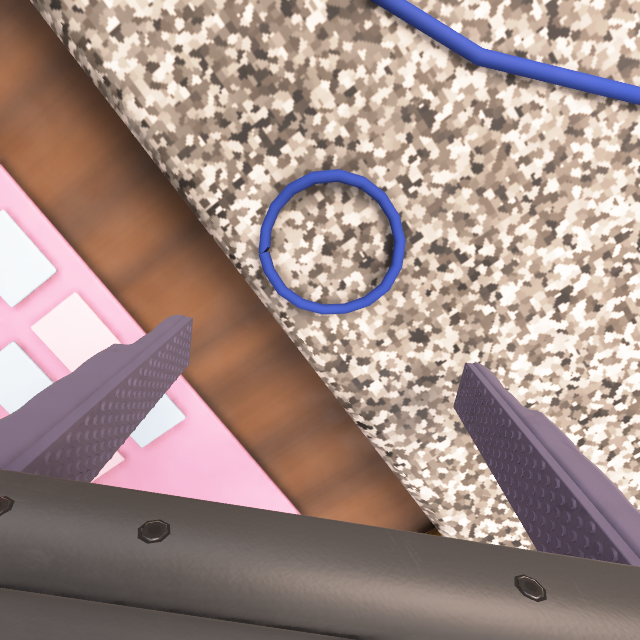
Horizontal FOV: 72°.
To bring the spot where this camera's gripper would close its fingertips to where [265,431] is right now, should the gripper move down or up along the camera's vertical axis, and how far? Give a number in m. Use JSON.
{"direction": "down", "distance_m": 0.056}

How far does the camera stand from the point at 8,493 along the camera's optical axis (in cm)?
6.9

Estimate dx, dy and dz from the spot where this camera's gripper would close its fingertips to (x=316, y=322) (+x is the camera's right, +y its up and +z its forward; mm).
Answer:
(-5, 19, 19)

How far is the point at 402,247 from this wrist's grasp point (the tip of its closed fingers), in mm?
66

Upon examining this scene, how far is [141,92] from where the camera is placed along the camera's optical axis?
198mm

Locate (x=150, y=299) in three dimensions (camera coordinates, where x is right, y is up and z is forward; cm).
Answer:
(-10.7, 1.3, 27.4)

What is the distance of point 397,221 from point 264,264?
0.218ft

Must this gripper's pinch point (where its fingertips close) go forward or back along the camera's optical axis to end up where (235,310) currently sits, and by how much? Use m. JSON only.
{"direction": "forward", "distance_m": 0.068}

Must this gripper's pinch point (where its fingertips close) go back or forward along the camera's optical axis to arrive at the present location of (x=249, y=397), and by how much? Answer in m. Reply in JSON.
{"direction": "forward", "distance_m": 0.085}

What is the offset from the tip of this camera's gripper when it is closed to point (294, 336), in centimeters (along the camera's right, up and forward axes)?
(-1.7, 1.2, 2.7)

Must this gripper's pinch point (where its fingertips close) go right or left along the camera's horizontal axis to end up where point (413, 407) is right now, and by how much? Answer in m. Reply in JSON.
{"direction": "right", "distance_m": 0.048}

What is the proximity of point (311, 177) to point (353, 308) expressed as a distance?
65 mm

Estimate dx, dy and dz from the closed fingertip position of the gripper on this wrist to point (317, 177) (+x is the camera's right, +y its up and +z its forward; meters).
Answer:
(-0.004, 0.085, -0.011)

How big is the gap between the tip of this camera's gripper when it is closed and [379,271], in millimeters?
53

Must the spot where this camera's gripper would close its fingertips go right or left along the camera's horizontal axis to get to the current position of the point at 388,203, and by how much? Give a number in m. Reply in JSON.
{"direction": "right", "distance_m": 0.029}

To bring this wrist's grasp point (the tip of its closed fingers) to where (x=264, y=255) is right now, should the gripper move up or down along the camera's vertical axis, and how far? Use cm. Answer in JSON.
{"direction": "up", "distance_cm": 5.1}

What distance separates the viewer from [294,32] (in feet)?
0.624

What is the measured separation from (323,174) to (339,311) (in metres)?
0.066

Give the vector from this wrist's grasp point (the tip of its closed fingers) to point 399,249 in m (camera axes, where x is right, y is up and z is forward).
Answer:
(0.035, 0.054, -0.001)

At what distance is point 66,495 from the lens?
70 mm
